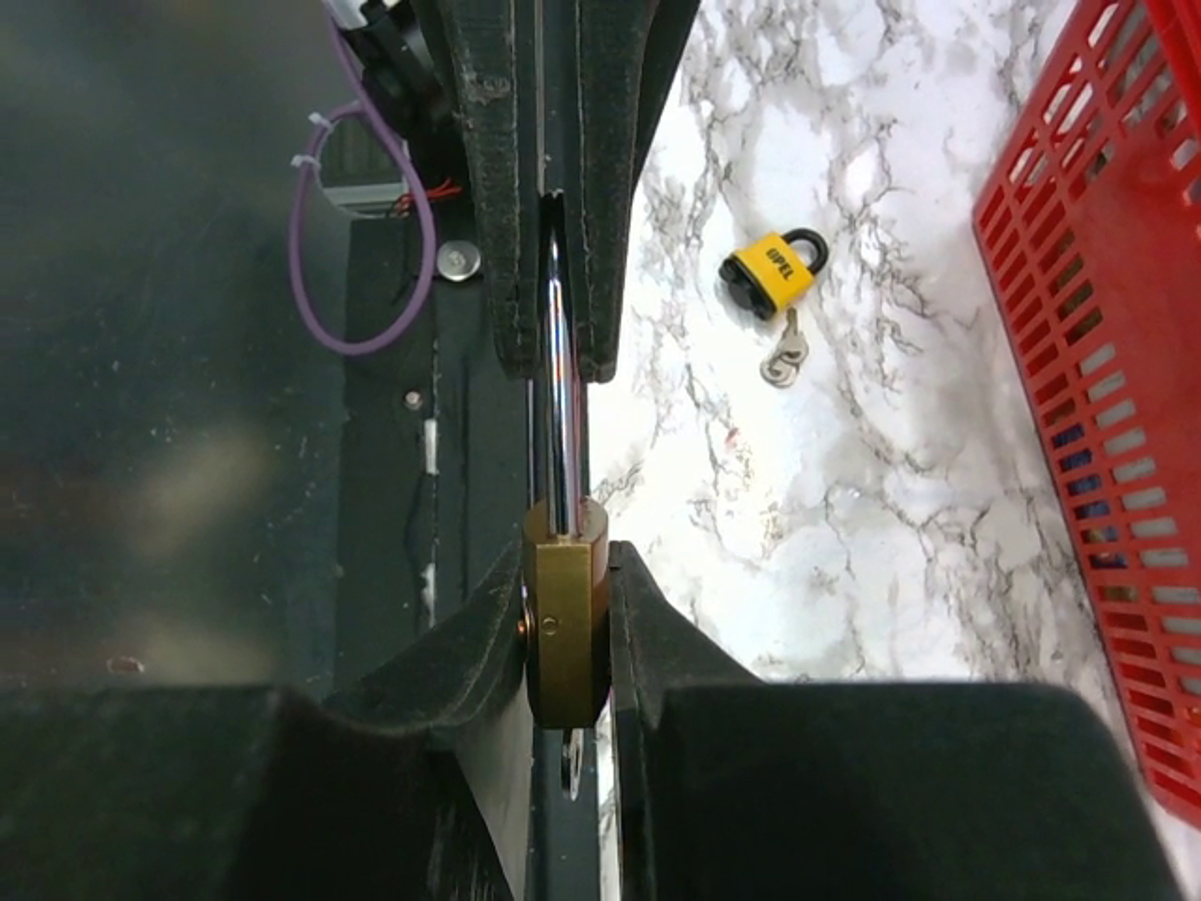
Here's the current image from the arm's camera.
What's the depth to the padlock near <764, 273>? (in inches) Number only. 18.1
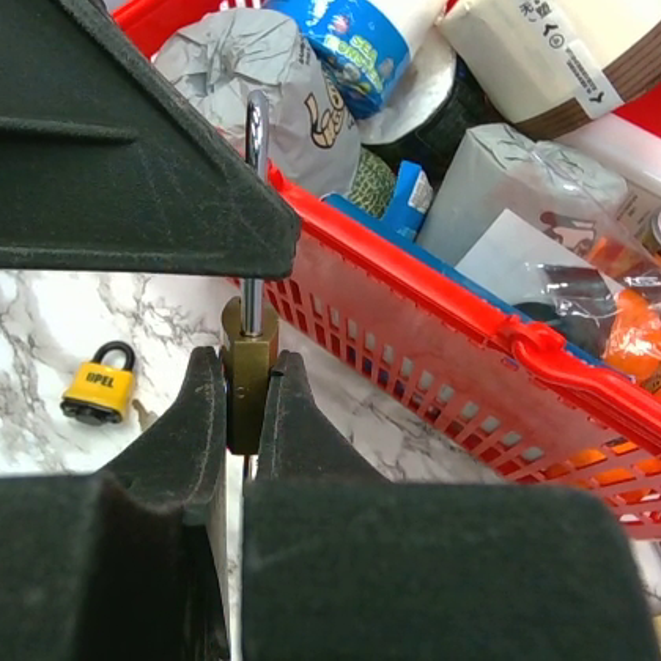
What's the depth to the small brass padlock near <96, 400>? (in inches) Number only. 18.4
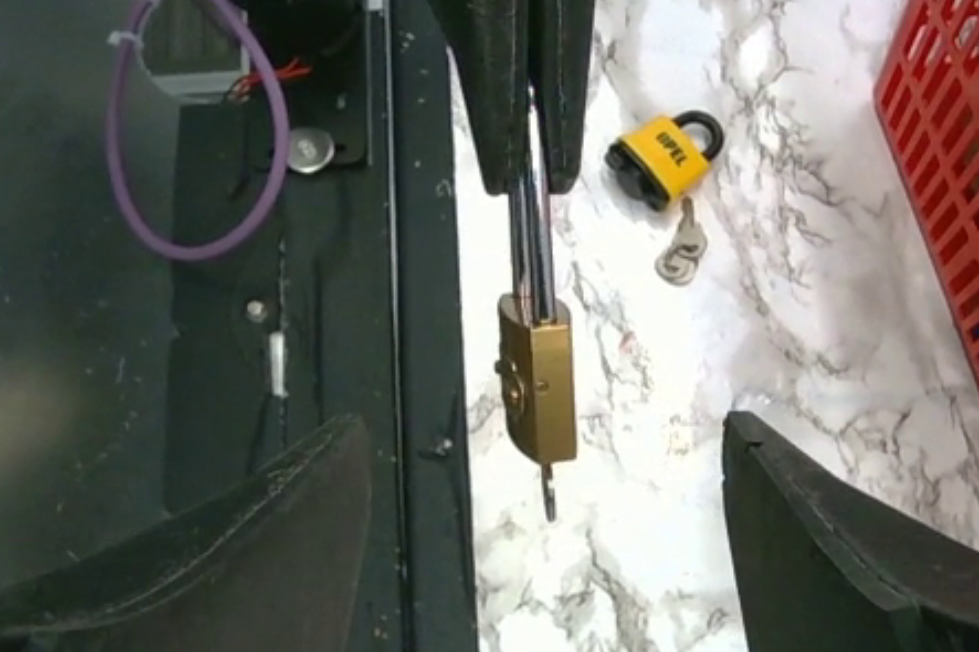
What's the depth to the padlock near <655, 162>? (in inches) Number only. 19.3
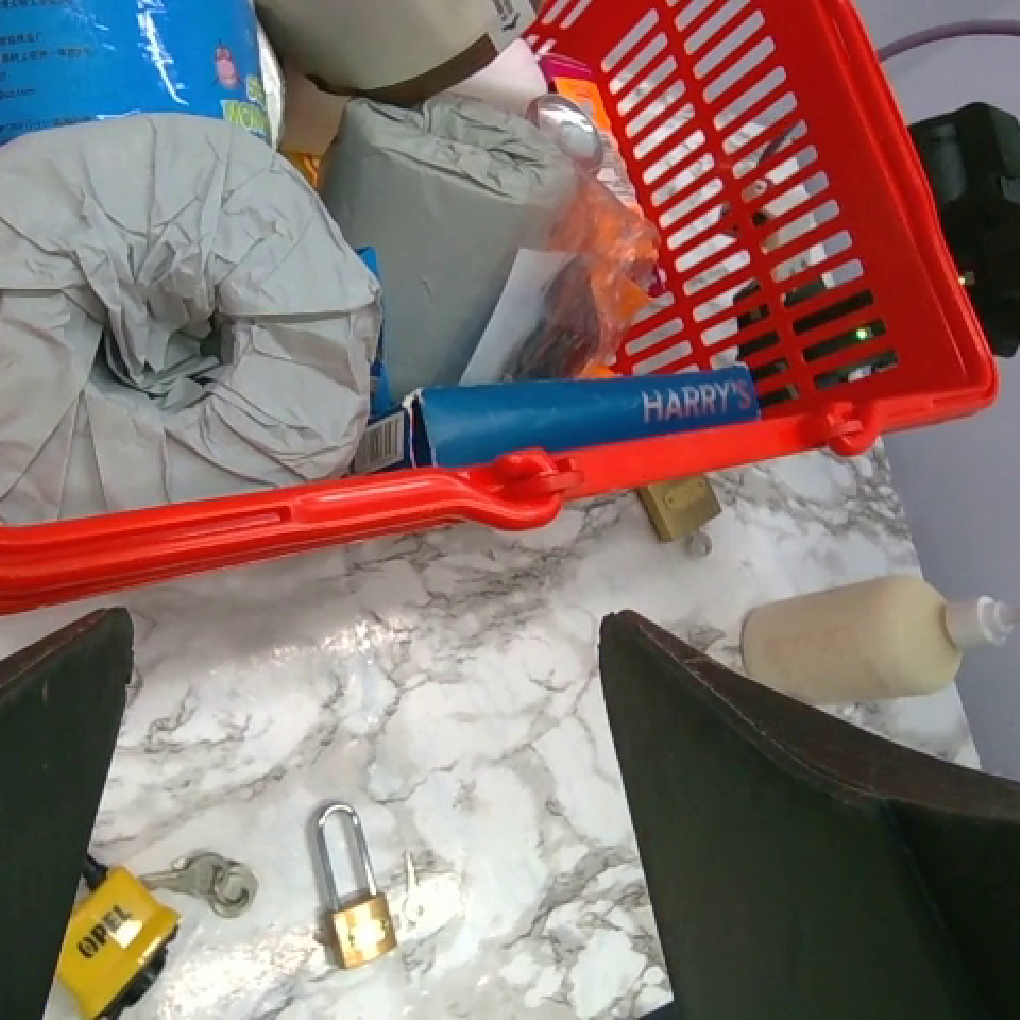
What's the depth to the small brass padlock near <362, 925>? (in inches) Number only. 15.6
